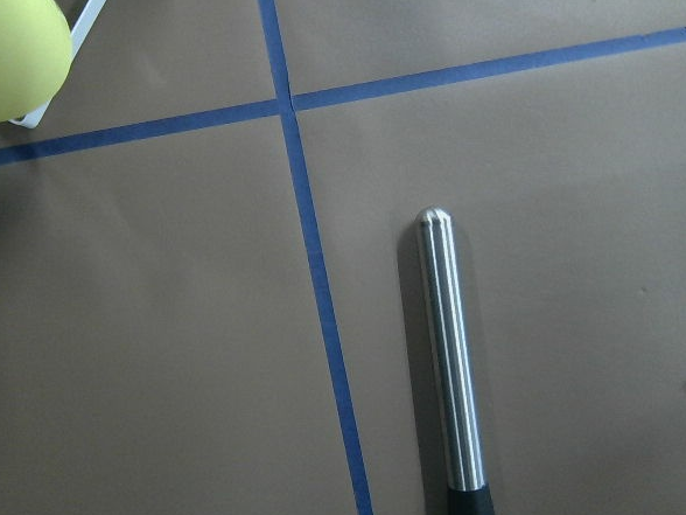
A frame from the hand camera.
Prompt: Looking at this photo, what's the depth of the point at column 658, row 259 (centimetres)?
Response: about 35 cm

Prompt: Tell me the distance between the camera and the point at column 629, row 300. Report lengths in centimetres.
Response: about 35 cm

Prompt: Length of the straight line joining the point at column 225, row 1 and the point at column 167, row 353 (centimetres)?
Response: about 22 cm

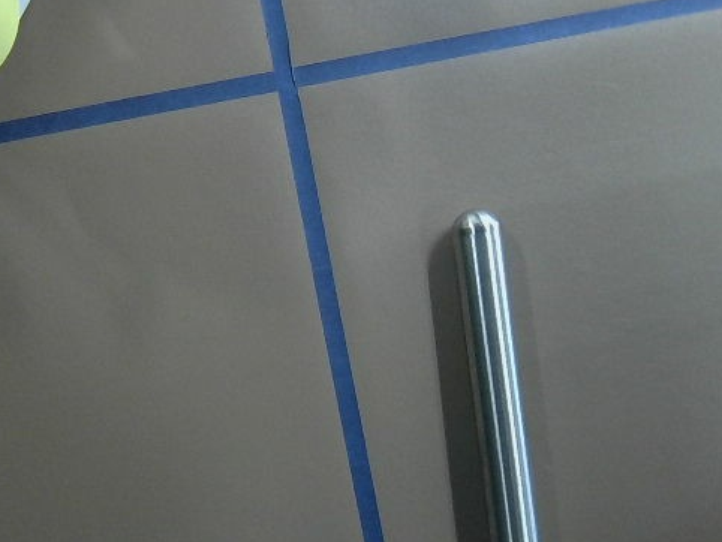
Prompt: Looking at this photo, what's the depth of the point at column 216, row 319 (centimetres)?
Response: about 34 cm

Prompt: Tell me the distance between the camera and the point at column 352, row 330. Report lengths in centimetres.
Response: about 34 cm

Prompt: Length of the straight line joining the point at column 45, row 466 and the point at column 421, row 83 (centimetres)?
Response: about 26 cm

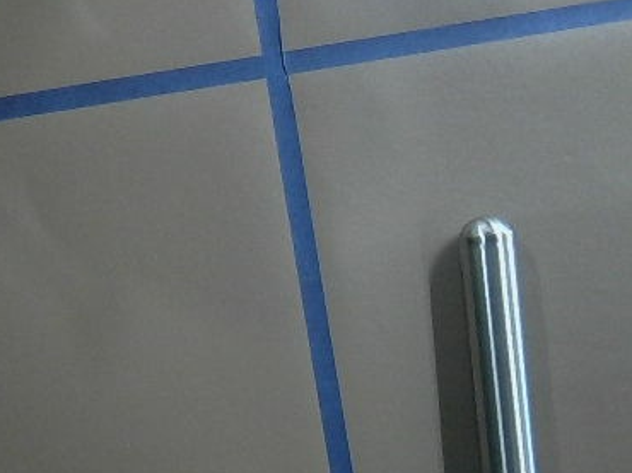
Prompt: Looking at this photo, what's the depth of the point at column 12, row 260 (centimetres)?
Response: about 34 cm

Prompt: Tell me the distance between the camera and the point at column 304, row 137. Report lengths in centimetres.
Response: about 35 cm

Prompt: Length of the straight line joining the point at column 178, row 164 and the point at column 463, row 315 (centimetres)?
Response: about 14 cm

